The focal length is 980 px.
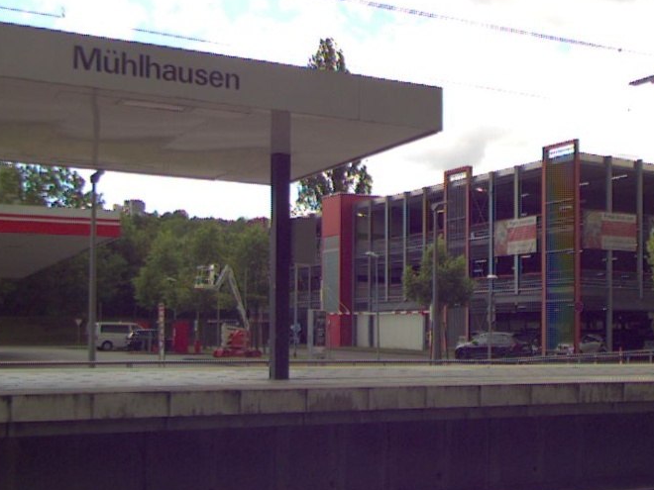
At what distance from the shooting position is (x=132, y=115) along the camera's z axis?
9.30 meters

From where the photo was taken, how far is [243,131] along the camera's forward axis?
9.97m

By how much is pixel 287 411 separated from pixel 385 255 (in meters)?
62.8

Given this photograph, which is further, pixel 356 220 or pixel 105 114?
pixel 356 220

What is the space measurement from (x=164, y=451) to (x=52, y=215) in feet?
103

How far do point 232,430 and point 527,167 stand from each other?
52792 mm

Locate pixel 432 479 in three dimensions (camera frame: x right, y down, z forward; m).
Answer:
(1.06, 2.25, 9.53)

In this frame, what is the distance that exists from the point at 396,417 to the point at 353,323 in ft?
215

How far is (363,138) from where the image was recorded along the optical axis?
1024cm

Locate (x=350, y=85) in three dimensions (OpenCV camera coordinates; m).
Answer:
(0.22, -1.40, 9.08)

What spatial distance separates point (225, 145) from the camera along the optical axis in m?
10.8

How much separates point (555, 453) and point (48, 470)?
17.3 feet

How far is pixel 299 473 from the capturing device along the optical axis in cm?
892

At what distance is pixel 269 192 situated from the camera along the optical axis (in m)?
10.7

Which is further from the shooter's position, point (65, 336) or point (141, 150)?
point (65, 336)

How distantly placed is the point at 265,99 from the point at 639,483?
6005mm

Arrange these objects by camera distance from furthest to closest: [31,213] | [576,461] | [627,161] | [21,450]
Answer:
1. [627,161]
2. [31,213]
3. [576,461]
4. [21,450]

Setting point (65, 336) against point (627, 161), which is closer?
point (627, 161)

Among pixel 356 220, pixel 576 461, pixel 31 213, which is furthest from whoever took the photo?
pixel 356 220

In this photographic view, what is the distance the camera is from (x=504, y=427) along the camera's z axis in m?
10.0

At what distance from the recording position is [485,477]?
9808 millimetres

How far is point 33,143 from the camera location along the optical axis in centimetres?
1090

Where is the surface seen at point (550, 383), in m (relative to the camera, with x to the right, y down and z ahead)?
(2.20, 1.31, 9.44)
